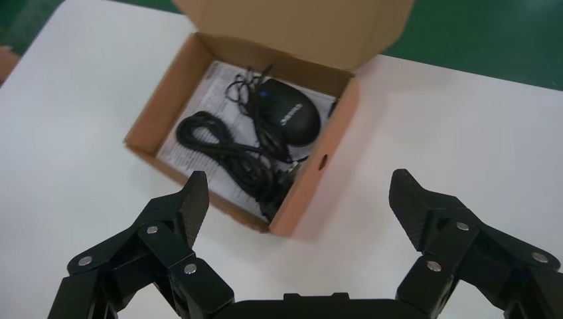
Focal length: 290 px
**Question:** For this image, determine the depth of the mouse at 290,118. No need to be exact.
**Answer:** 33 cm.

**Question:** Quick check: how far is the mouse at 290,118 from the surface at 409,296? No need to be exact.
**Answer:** 27 cm.

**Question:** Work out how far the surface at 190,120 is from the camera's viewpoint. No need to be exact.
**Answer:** 38 cm.

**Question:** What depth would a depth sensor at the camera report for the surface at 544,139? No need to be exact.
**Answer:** 27 cm.

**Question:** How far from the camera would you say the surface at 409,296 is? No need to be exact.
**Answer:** 7 cm.

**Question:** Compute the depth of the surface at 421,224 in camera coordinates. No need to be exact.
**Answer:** 12 cm.

